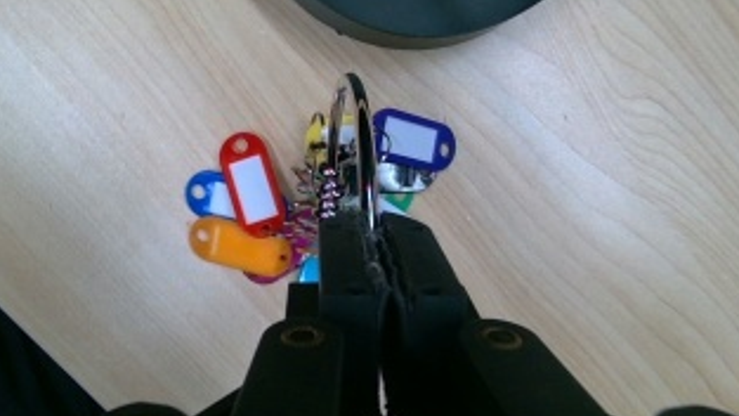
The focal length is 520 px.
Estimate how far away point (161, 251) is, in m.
0.239
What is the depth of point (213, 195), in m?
0.229
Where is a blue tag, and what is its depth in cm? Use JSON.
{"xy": [416, 143], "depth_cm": 22.9}
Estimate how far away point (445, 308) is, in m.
0.077
